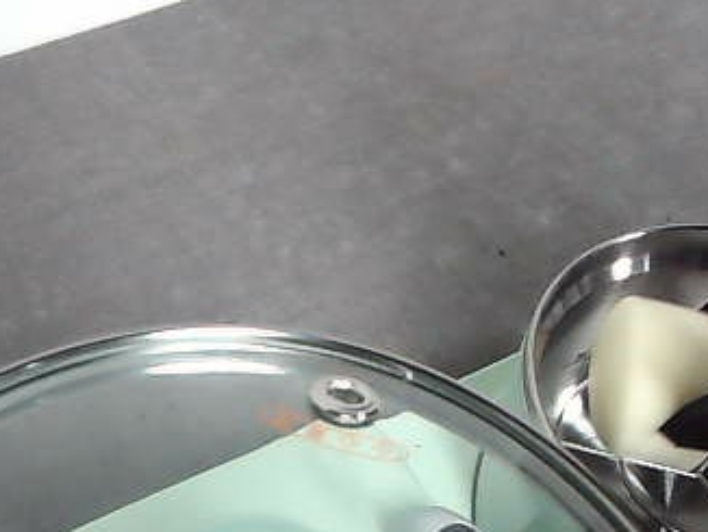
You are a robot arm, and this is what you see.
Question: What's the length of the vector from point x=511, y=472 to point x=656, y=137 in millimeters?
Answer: 494 mm.

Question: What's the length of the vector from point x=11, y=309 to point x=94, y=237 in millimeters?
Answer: 64 mm.

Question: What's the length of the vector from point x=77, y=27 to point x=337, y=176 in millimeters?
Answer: 211 mm.

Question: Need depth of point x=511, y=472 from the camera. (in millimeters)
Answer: 185 mm.

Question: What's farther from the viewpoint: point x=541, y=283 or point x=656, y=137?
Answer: Point x=656, y=137.

